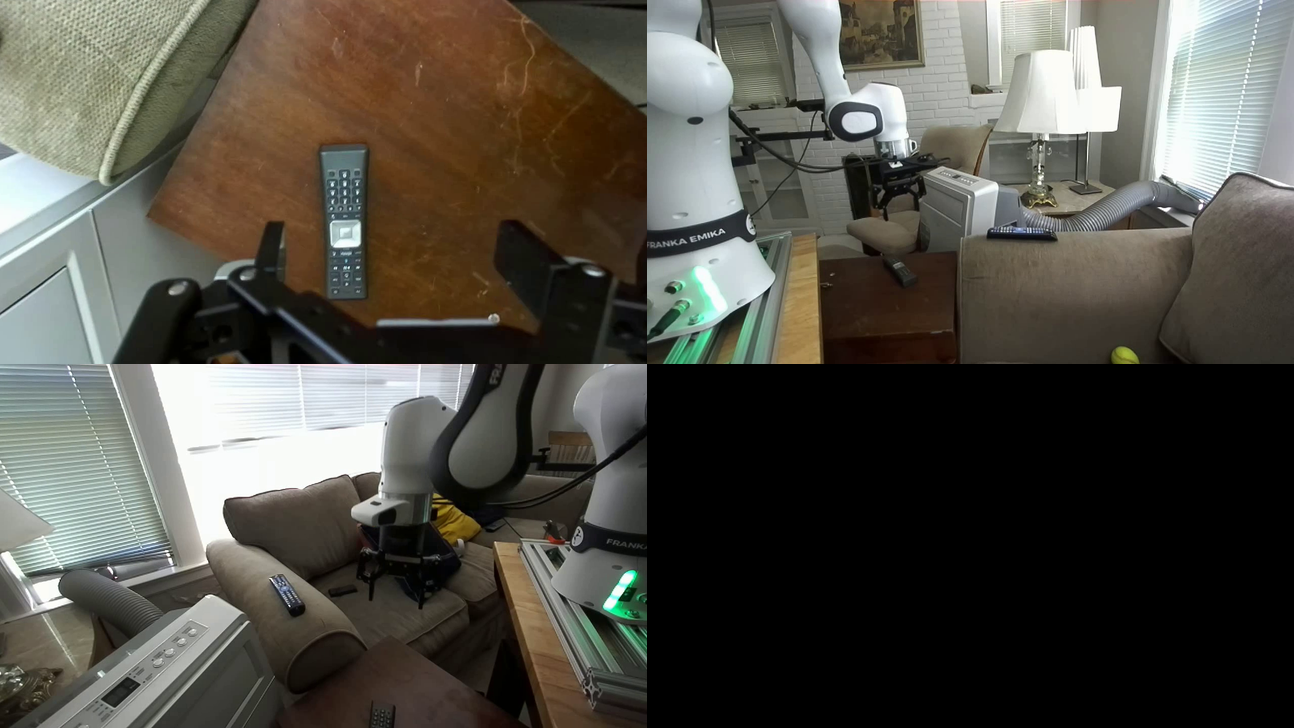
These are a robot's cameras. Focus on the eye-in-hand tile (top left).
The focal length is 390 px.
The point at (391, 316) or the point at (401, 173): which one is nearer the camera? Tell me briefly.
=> The point at (401, 173), it seems.
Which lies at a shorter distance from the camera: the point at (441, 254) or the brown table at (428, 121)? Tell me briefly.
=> Should be the brown table at (428, 121).
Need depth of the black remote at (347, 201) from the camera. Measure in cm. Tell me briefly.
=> Approximately 43.2 centimeters.
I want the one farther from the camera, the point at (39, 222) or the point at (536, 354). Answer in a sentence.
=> The point at (39, 222) is the farther one.
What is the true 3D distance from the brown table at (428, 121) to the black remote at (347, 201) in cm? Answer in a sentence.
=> I get 12.1 centimeters.
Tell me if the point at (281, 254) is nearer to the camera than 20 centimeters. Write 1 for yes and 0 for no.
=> 1
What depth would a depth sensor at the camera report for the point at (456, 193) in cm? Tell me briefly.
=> Around 44.3 centimeters.
